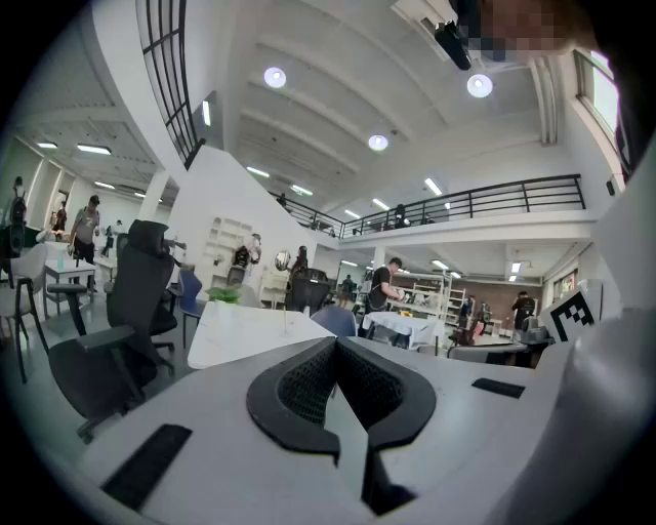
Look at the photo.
**From this vantage point, how far off is the spot at pixel (223, 273)?
(a) 0.7 m
(b) 3.1 m
(c) 6.3 m
(d) 1.5 m**
b

**Camera distance of the spot at pixel (330, 223)?
(a) 1.6 m
(b) 6.0 m
(c) 3.1 m**
b

**Would you say the spot at pixel (443, 333) is behind the spot at pixel (294, 224), depth-wise, from the camera's view?
(a) No
(b) Yes**
a

**the spot at pixel (277, 189) or the spot at pixel (335, 129) nearer to camera
(a) the spot at pixel (277, 189)
(b) the spot at pixel (335, 129)**
b

**how far away is the spot at pixel (308, 145) from the camera in this shot
(a) 4.6 m
(b) 19.5 m
(c) 9.4 m**
a

